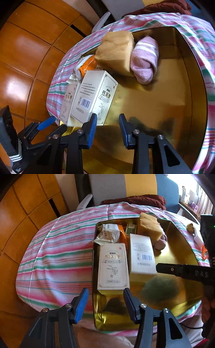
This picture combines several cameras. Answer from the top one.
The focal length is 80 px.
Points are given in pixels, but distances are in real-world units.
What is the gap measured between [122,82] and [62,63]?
21.07 inches

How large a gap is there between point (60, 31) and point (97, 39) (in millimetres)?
750

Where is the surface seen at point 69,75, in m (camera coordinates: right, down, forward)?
(-0.178, -0.089, 0.356)

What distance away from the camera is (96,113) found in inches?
5.38

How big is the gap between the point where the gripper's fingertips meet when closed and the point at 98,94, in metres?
0.038

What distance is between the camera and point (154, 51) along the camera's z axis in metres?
0.110

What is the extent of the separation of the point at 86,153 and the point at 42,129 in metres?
0.125

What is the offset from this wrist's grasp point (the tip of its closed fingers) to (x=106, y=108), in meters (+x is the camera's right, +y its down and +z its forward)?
(-0.002, -0.009, 0.027)

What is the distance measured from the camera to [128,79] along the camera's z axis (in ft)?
0.528

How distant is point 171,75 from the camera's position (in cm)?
11.1

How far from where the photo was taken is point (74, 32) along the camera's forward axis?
0.773 metres

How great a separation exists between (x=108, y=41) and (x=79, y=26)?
1.136 meters

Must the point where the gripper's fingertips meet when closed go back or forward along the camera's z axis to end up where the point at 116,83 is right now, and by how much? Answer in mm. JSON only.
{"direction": "forward", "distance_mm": 37}

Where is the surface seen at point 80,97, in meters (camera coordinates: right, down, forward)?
(-0.048, 0.007, 0.145)

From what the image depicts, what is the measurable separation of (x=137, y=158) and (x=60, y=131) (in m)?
0.144

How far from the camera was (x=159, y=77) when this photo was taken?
0.124m

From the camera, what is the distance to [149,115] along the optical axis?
0.385 feet

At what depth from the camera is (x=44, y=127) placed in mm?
150

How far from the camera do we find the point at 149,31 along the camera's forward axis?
110 millimetres

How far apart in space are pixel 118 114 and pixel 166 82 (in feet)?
0.346

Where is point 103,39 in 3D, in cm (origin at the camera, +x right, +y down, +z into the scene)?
(-0.7, -10.3, 13.1)

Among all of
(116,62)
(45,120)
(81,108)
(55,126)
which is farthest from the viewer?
(55,126)

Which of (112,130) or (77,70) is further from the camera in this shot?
(77,70)

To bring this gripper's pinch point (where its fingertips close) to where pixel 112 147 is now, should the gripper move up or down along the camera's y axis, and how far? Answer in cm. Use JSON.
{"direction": "down", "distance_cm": 6.6}

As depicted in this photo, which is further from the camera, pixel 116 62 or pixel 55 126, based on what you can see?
pixel 55 126

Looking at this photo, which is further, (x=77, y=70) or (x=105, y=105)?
(x=77, y=70)

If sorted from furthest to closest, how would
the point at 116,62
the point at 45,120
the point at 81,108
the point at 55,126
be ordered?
the point at 55,126
the point at 45,120
the point at 81,108
the point at 116,62
